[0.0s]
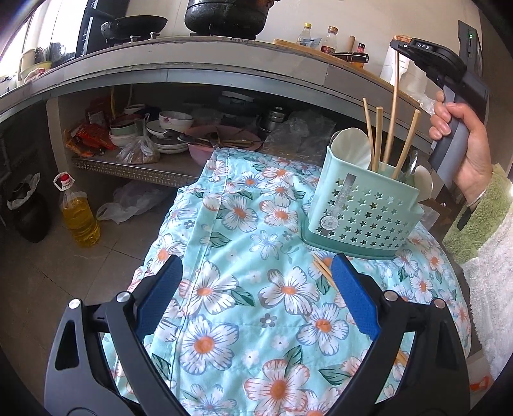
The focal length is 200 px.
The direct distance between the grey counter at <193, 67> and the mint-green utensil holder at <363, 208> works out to 427mm.
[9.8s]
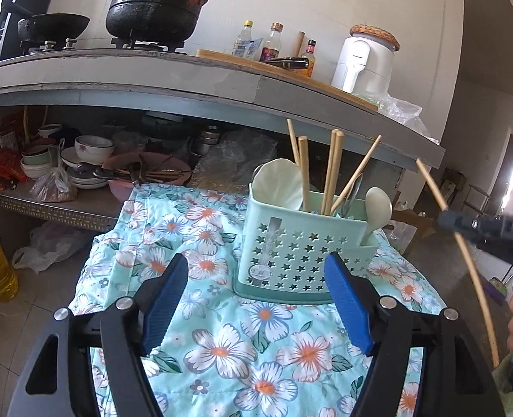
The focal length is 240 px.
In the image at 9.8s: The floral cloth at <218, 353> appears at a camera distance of 215mm.
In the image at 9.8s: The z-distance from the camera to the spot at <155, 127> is 744mm.
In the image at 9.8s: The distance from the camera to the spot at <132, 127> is 756mm.
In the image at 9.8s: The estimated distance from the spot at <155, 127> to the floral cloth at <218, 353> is 755mm.
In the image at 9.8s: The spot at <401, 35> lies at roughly 823mm from the camera.
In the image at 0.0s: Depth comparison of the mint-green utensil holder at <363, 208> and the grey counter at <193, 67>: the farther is the grey counter.
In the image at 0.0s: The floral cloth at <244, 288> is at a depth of 211mm.
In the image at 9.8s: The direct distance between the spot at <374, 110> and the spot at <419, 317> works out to 563mm.
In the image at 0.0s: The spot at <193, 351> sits 141mm from the camera.
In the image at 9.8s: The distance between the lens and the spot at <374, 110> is 497mm.
